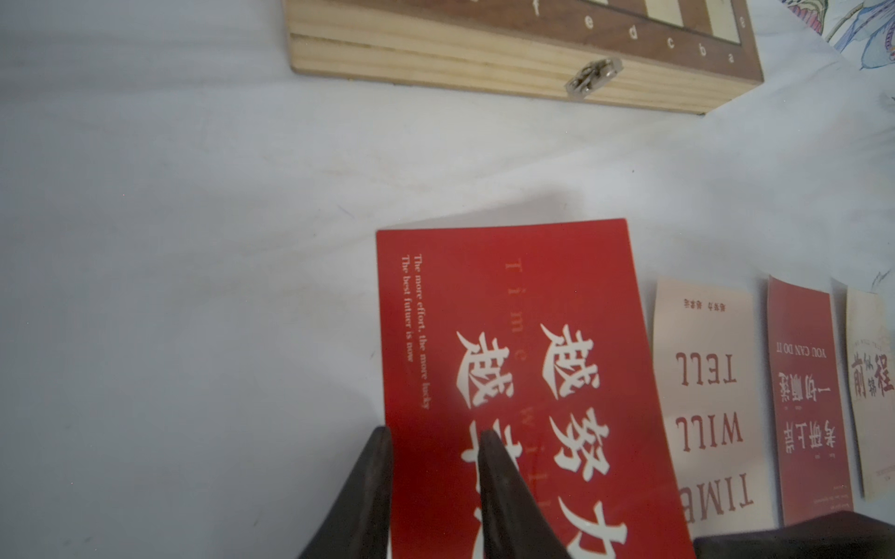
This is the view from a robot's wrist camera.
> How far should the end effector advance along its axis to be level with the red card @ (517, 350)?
2.2 cm
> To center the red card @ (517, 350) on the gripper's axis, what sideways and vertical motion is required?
2.5 cm right, 1.8 cm up
